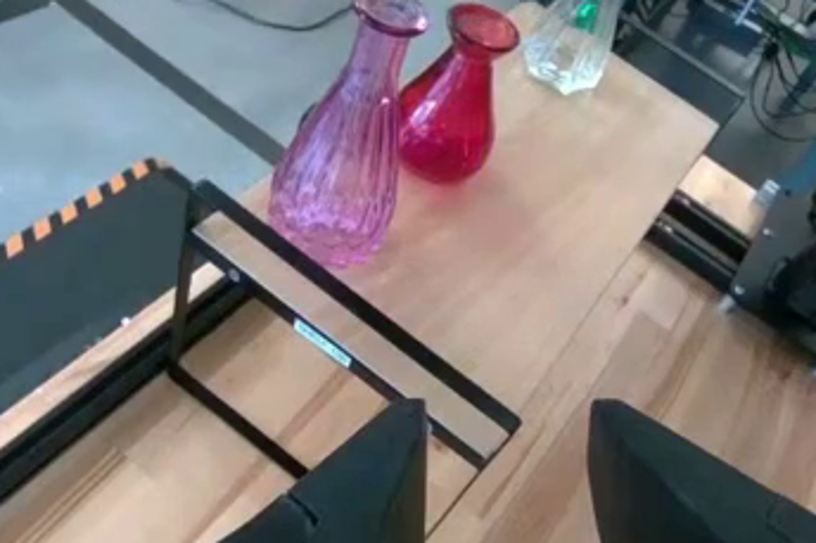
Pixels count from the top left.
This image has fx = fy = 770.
wrist cam up-down from the gripper axis to the red vase at pixel <447, 100> (cm; count down as positive): -1
the red vase at pixel <447, 100> left/right of gripper: left
end effector approach offset of the red vase at pixel <447, 100> (cm): 37
the pink vase at pixel <335, 174> lateral offset from the fingertips (cm; positive means right): -7
